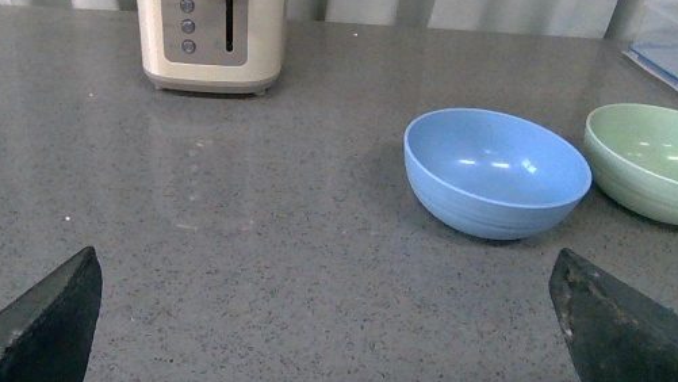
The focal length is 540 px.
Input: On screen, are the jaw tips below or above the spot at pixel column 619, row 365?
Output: Above
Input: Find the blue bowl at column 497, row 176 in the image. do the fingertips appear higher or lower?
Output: Lower
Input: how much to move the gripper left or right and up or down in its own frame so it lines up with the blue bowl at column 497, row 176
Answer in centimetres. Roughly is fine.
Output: Right 18 cm / down 17 cm
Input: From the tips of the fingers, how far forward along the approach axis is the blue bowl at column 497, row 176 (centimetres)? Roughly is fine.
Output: About 30 cm
